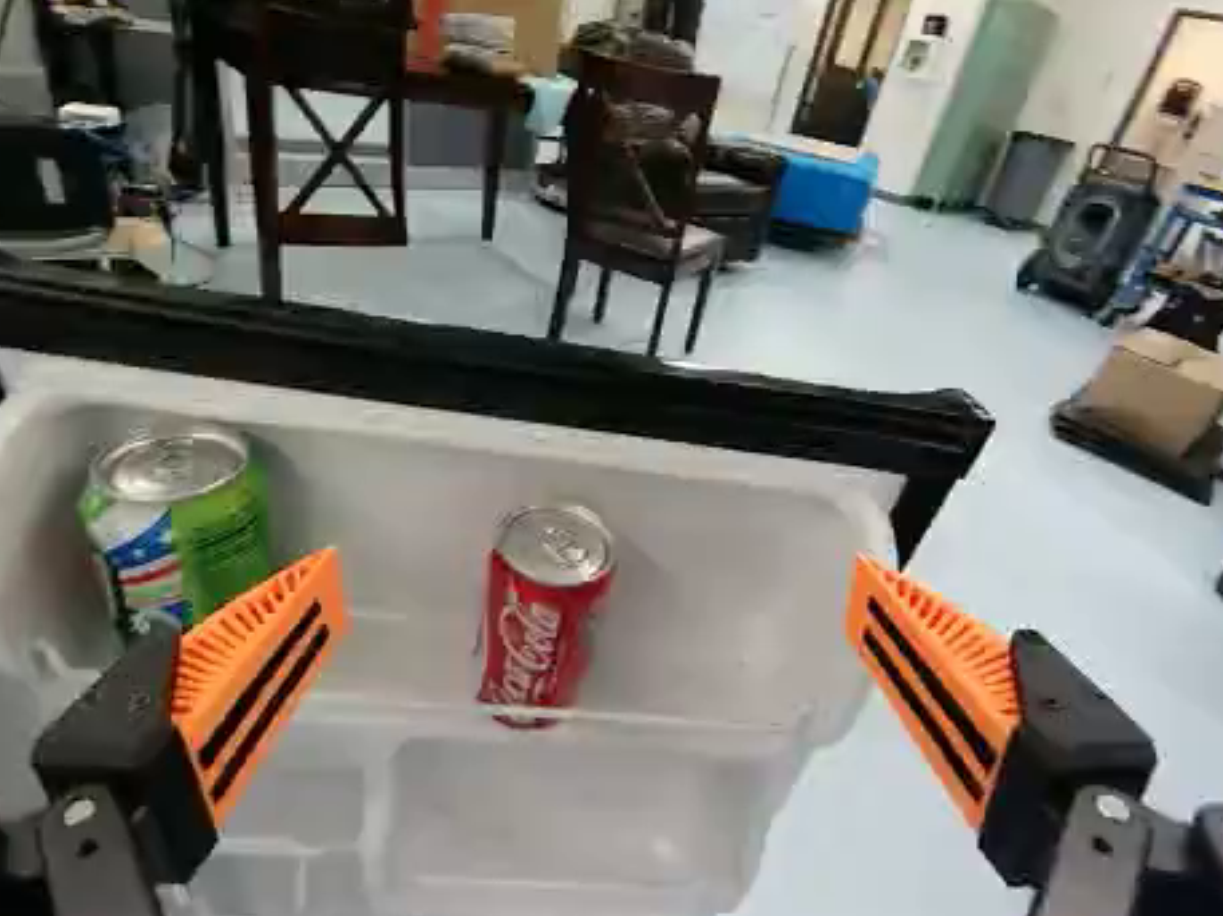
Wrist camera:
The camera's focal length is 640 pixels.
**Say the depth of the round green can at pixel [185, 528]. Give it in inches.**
9.5in

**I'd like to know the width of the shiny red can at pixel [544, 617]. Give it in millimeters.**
47mm

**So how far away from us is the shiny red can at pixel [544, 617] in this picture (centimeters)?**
27.0cm

